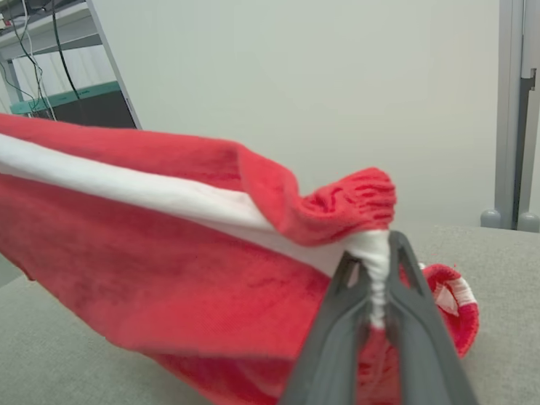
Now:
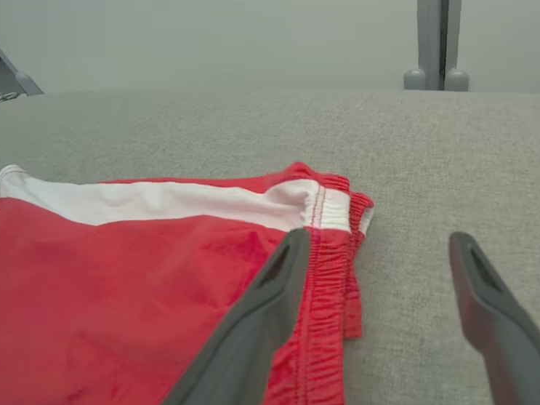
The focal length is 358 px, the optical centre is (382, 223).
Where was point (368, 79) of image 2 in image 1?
[450, 216]
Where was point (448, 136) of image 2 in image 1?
[536, 268]
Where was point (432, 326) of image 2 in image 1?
out of view
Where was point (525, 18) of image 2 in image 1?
out of view
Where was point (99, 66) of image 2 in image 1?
hidden
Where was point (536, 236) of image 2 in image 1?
out of view
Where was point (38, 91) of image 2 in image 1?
hidden
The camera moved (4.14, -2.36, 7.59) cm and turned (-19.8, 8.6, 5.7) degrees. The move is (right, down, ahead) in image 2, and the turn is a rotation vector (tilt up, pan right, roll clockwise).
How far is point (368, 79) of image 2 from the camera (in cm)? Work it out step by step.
Match in image 1: (450, 216)
Lens distortion: small
Without the rotation = (450, 216) rotated by (19.8, -8.6, -5.7) degrees = (390, 83)
Parallax in x = 390 − 368 = 22 px
Pixels from centre = 390 − 382 = 8 px
Depth = (focal length × move right − pixels from centre × move ahead) ÷ parallax = (358 × 4.14 − 8 × 7.59) ÷ 22 = (1482.12 − 60.72) ÷ 22 = 1421.4 ÷ 22 = 64.6 cm
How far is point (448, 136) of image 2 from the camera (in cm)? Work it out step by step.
Match in image 1: (536, 268)
Lens distortion: small
Without the rotation = (536, 268) rotated by (19.8, -8.6, -5.7) degrees = (476, 131)
Parallax in x = 476 − 448 = 28 px
Pixels from centre = 476 − 382 = 94 px
Depth = (focal length × move right − pixels from centre × move ahead) ÷ parallax = (358 × 4.14 − 94 × 7.59) ÷ 28 = (1482.12 − 713.46) ÷ 28 = 768.66 ÷ 28 = 27.5 cm
